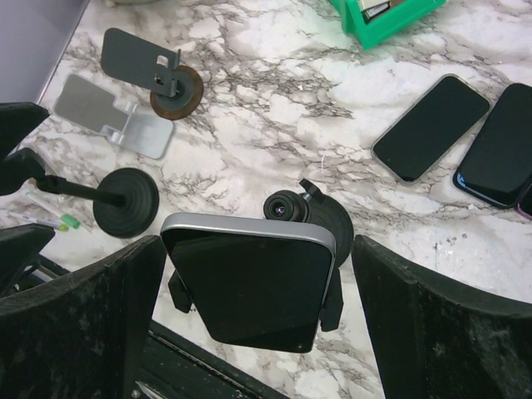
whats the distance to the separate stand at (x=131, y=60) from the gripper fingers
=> 39.4 centimetres
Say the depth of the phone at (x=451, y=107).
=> 41.5 centimetres
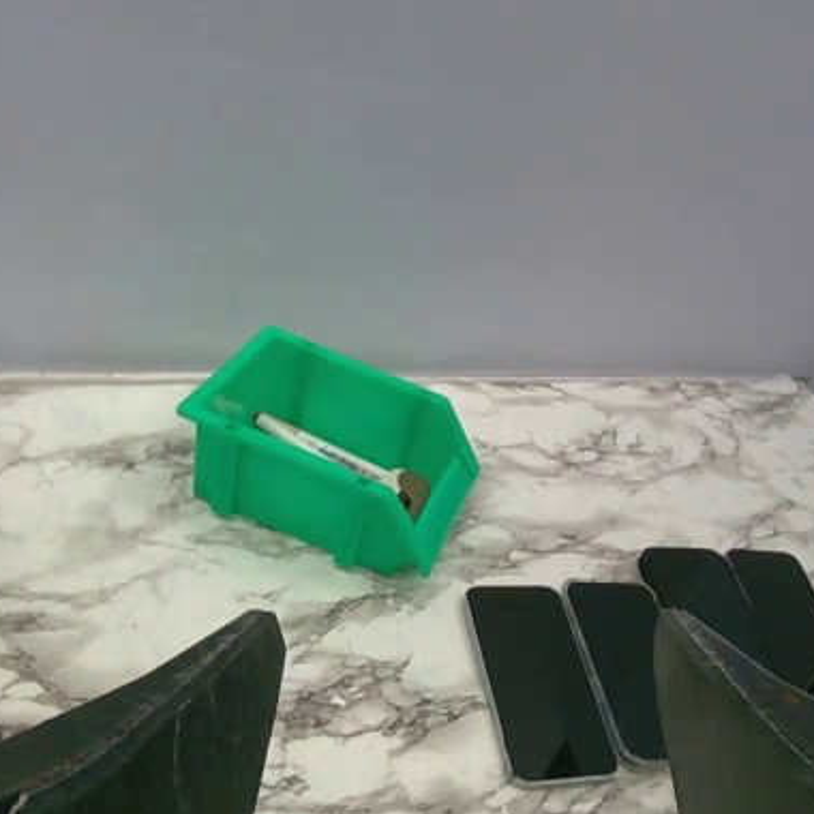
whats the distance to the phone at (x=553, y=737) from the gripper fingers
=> 37.3 centimetres
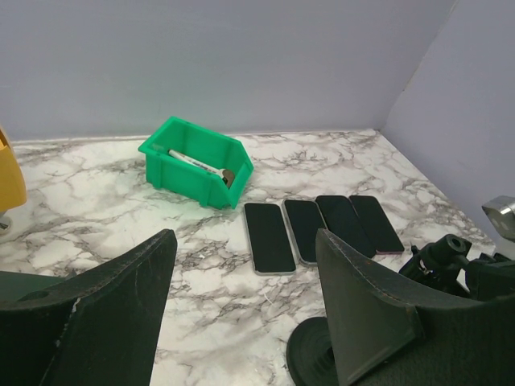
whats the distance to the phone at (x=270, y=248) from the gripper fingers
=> 38.0 centimetres
